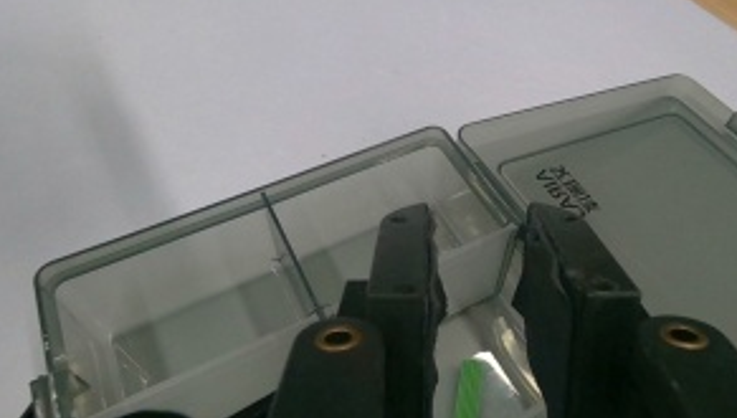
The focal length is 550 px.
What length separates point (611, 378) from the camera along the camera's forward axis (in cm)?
6.9

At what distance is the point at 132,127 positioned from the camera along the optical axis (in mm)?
257

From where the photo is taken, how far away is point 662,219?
0.686 feet

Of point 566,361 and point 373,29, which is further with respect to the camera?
point 373,29

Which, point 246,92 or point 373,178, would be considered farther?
point 246,92

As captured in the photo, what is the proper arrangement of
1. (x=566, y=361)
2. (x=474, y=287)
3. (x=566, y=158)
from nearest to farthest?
1. (x=566, y=361)
2. (x=474, y=287)
3. (x=566, y=158)

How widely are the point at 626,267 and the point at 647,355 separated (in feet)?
0.493

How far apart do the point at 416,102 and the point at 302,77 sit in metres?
0.058

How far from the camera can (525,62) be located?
277mm

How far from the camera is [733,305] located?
186mm

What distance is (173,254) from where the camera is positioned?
0.177 metres

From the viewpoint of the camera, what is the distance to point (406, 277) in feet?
0.265

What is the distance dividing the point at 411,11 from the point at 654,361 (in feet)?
0.913

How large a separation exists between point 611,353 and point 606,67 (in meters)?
0.241

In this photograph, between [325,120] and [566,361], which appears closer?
[566,361]

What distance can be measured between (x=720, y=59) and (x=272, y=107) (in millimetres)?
233

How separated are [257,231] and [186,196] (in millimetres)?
59

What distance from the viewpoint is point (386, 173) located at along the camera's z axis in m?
0.194

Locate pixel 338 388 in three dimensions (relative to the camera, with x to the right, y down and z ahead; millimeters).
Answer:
(-3, 20, 63)

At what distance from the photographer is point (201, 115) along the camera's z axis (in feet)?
0.853

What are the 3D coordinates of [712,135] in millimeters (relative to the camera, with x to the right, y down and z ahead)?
(156, -33, 232)

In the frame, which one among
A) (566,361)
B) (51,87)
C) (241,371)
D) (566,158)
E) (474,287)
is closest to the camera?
(566,361)

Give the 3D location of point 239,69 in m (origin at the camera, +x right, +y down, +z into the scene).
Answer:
(-0.062, -0.068, 0.279)
